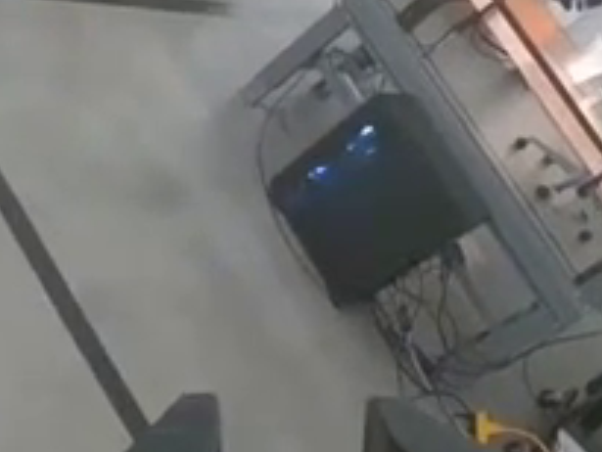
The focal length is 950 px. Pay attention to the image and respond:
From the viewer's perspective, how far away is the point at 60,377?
6.430 ft

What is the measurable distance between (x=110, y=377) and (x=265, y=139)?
1497 mm

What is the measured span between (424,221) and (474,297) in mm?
481

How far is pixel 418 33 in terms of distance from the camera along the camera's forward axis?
3288mm

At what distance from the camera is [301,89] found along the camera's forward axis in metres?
3.527

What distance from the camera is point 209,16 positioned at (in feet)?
11.928

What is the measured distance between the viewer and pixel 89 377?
6.667ft

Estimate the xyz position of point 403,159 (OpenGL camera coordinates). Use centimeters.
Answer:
(29.8, 19.5, -295.7)

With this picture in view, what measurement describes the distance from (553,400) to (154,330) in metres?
1.994

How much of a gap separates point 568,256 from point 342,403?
902mm

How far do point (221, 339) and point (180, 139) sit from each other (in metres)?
0.736

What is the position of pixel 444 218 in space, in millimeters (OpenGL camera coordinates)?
(420, 17, -2944)

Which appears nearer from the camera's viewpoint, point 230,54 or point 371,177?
point 371,177

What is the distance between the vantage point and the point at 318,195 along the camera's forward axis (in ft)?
10.190

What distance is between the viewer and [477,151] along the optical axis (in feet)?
9.993

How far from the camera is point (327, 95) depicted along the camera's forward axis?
344.9 centimetres

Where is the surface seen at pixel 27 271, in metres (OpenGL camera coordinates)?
(-0.617, -0.102, -2.073)

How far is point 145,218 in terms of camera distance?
256.0 cm

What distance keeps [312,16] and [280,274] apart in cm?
184.8
